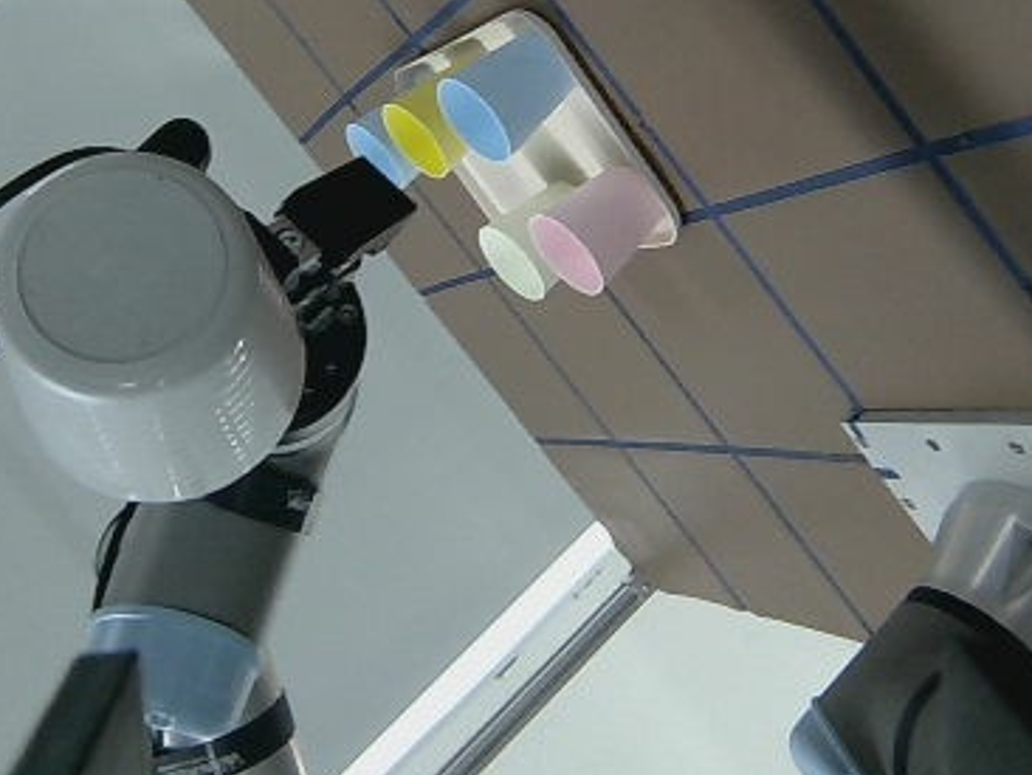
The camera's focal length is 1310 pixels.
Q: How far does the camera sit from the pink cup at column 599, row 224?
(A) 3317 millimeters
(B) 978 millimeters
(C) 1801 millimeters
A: B
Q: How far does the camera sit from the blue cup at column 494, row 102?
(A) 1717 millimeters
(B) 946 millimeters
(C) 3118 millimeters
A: B
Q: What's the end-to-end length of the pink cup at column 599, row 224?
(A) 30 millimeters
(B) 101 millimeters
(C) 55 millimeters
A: B
